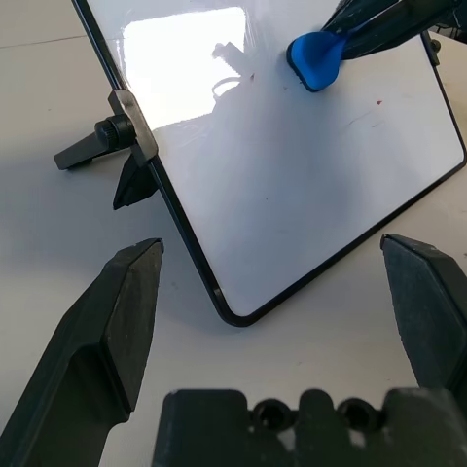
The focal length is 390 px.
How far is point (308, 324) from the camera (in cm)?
13.1
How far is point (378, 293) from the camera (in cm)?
14.4
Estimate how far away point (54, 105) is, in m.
0.211
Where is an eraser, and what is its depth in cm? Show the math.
Position in the image: (316, 59)
Endpoints: (305, 88), (321, 31)
Size in pixels = sqrt((321 - 305)^2 + (88 - 31)^2) = 59 px
Actual size ≈ 2.2 cm
Depth = focal length * actual size / size in pixels = 390 * 2.2 / 59 = 14.5 cm
